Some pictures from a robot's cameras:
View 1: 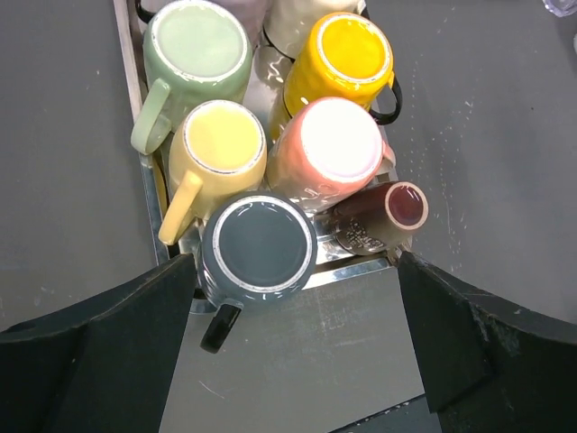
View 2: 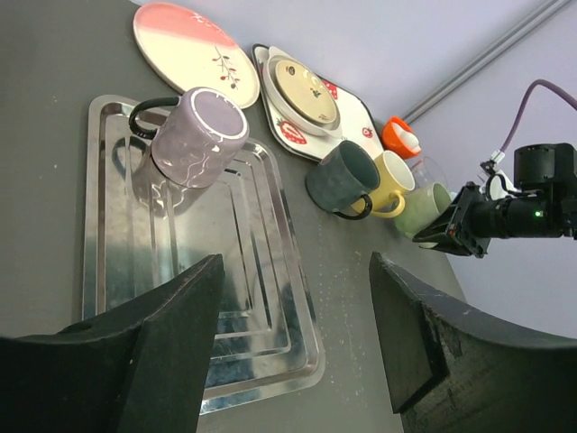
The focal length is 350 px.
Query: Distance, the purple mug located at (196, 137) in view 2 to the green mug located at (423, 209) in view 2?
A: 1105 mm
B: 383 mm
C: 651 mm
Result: B
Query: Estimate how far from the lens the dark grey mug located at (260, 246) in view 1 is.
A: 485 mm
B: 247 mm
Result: B
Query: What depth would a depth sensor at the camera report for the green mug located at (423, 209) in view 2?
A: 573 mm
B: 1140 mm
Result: A
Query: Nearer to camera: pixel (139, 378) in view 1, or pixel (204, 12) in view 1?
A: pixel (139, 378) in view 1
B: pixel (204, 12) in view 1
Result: A
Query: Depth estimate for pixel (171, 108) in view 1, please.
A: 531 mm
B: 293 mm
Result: B
